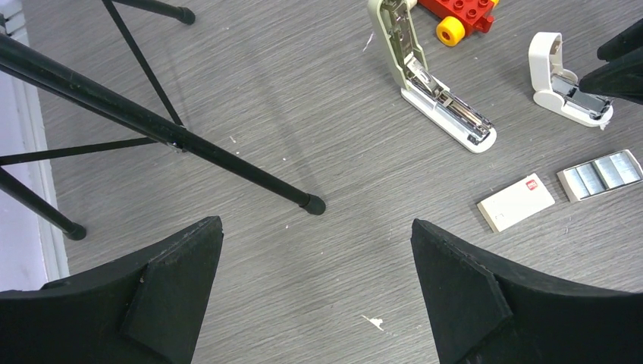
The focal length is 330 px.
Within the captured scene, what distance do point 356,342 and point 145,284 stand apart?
270 millimetres

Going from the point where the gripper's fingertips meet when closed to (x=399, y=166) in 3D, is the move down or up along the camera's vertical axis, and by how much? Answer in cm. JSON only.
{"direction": "up", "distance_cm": 3.5}

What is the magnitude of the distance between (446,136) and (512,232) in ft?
0.357

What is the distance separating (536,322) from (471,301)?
0.027m

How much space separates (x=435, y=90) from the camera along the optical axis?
30.9 cm

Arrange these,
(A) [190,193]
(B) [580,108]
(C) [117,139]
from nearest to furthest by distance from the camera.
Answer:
(B) [580,108]
(A) [190,193]
(C) [117,139]

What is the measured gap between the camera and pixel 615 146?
0.296 m

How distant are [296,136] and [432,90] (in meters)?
0.146

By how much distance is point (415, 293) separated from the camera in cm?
30.7

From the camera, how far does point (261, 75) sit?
38.1 centimetres

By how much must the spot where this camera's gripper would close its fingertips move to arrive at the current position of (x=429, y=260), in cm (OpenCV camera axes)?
(4.4, 1.1, -2.6)

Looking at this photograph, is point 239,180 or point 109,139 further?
point 109,139

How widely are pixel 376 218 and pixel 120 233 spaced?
11.68 inches

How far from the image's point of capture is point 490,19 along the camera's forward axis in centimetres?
31.2

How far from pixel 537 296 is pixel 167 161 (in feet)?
1.294

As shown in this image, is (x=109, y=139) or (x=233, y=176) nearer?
(x=233, y=176)

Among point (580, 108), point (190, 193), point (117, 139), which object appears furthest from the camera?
point (117, 139)

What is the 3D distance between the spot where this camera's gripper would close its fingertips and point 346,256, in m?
0.187

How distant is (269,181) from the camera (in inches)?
10.90

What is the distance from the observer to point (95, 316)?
6.5 centimetres

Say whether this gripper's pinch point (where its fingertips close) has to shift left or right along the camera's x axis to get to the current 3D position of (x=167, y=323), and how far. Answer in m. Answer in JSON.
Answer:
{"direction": "left", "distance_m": 0.042}

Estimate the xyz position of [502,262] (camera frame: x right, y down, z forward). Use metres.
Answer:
(0.051, 0.022, 0.091)

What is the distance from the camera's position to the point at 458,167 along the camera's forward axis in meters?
0.320

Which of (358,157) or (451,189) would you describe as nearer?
(451,189)

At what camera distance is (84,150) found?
29.6 cm

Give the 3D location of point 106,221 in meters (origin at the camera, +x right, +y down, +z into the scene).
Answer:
(-0.256, 0.045, 0.387)

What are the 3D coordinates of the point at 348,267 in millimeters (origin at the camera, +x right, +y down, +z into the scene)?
(27, 83, 323)
